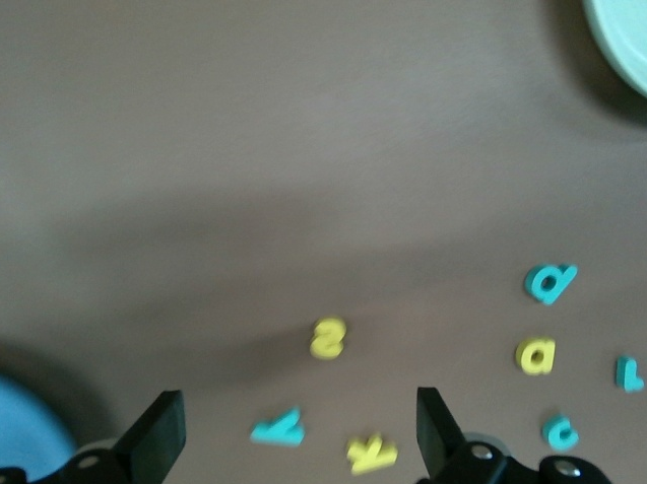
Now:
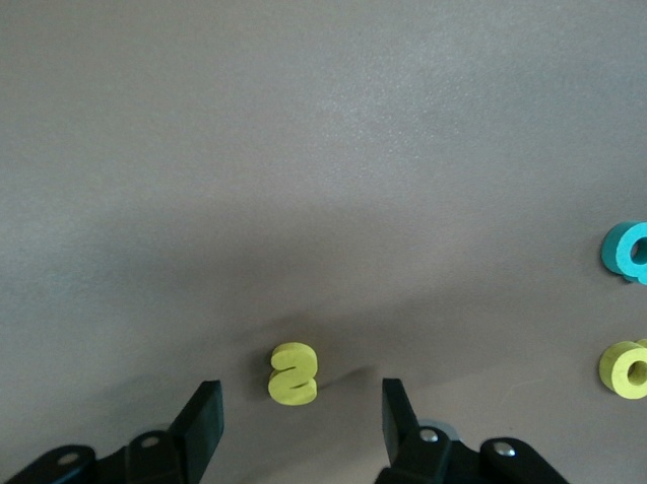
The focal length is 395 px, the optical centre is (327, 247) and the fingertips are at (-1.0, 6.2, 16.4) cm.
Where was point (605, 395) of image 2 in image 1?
[515, 370]
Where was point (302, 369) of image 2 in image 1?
[335, 333]
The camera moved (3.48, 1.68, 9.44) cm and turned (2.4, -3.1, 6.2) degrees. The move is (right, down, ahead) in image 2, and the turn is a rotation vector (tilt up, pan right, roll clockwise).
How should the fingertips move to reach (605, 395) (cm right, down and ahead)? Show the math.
In image 1: (515, 370)
Lens distortion: small
Without the rotation = (515, 370) rotated by (-2.4, 3.1, -6.2) degrees = (558, 369)
Parallax in x = 558 - 605 = -47 px
Pixels from centre = 558 - 327 = 231 px
Depth = (focal length × move right - pixels from centre × move ahead) / parallax = (395 × 3.48 - 231 × 9.44) / (-47) = (1374.6 - 2180.64) / (-47) = -806.04 / (-47) = 17.1 cm
Right of the camera ≈ 12.2 cm
Down from the camera ≈ 6.5 cm
From the fingertips = (right, down, depth) - fingertips = (12.2, 6.5, 17.1) - (-1.0, 6.2, 16.4) = (13.2, 0.3, 0.7) cm
If I closed now, would that point be between the fingertips? no
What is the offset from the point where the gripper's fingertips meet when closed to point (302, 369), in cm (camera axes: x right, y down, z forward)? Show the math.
In image 1: (335, 333)
Lens distortion: small
Without the rotation = (335, 333) rotated by (-2.4, 3.1, -6.2) degrees = (367, 348)
Parallax in x = 367 - 302 = 65 px
Pixels from centre = 367 - 327 = 40 px
Depth = (focal length × move right - pixels from centre × move ahead) / parallax = (395 × 3.48 - 40 × 9.44) / 65 = (1374.6 - 377.6) / 65 = 997 / 65 = 15.3 cm
Right of the camera = (x - centre x) × depth / focal length = (302 - 327) × 15.3 / 395 = -1.0 cm
Down from the camera = (y - centre y) × depth / focal length = (369 - 247) × 15.3 / 395 = 4.7 cm
From the fingertips = (right, down, depth) - fingertips = (-1.0, 4.7, 15.3) - (-1.0, 6.2, 16.4) = (0.0, -1.5, -1.1) cm
If I closed now, would that point be between the fingertips? maybe
